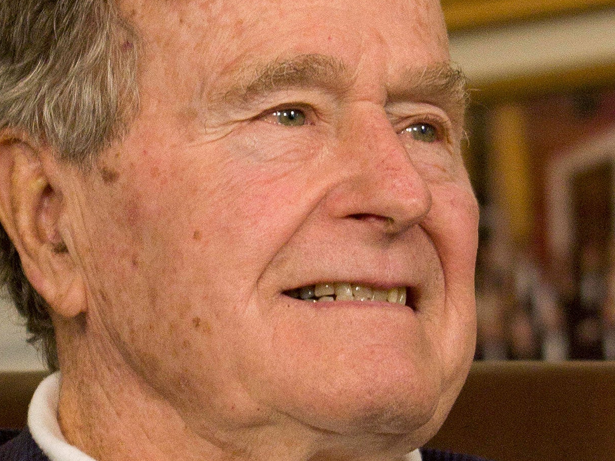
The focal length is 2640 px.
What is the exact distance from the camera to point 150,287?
117 inches

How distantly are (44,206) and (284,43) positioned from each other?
44 cm

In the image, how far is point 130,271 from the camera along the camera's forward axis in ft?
9.86

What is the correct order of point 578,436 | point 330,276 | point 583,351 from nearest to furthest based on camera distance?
point 330,276 → point 578,436 → point 583,351

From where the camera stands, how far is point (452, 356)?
9.96 ft

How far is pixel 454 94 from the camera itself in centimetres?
327

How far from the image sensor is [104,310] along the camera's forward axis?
310cm

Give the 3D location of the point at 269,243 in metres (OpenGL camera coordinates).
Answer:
(-0.04, -0.01, -2.83)

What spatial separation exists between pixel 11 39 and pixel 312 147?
534 mm

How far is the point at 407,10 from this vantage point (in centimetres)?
318

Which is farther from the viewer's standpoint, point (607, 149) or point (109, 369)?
point (607, 149)

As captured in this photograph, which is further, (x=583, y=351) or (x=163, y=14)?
(x=583, y=351)

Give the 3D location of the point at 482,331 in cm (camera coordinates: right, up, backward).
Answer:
(33, -19, -493)

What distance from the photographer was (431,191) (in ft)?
10.4

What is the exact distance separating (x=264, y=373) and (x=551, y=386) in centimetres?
88

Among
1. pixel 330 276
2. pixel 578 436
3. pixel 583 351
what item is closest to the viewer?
pixel 330 276

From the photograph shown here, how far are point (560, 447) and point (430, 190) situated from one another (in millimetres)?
621

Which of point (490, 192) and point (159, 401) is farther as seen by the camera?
point (490, 192)

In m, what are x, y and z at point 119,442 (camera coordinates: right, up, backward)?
(-0.22, -0.25, -3.09)

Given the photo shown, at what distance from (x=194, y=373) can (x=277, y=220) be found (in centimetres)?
19

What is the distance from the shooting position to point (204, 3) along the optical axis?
9.87 ft

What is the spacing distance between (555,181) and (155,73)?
6.25 ft

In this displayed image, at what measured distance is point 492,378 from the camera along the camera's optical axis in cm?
364
